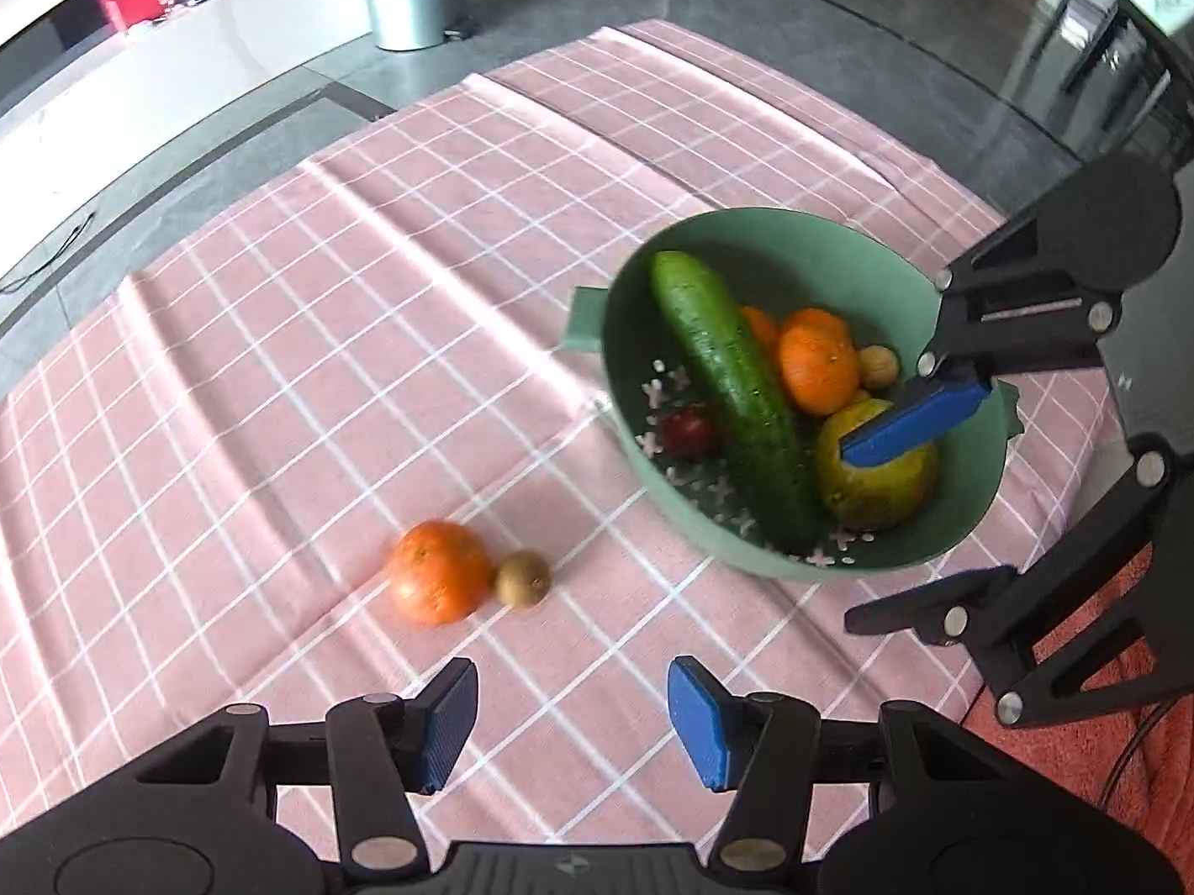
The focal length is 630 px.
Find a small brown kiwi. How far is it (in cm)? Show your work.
Pixel: (522, 579)
Edges: (494, 585), (552, 574)
Size in pixels = √((552 - 494)² + (585 - 574)²) = 59 px
Real size ≈ 2.6 cm
Depth = focal length × real size / size in pixels = 630 × 2.6 / 59 = 27.8 cm
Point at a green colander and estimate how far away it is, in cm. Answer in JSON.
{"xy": [761, 239], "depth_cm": 29.5}
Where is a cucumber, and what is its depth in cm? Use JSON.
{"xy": [727, 390], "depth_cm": 26.9}
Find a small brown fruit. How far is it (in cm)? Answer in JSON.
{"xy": [878, 365], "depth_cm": 30.0}
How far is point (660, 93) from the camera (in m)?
0.45
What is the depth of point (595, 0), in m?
1.33
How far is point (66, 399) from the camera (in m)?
0.33
